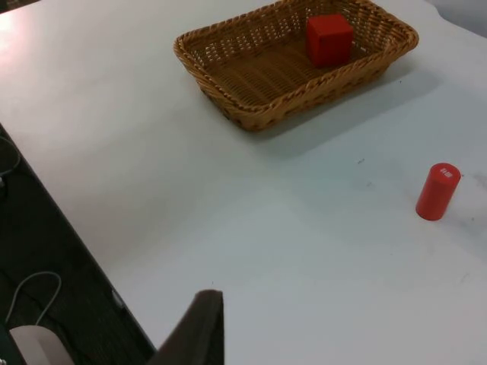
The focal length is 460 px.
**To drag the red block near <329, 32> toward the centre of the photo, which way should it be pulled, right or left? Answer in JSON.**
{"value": "left"}

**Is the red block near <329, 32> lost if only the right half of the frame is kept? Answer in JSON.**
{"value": "no"}

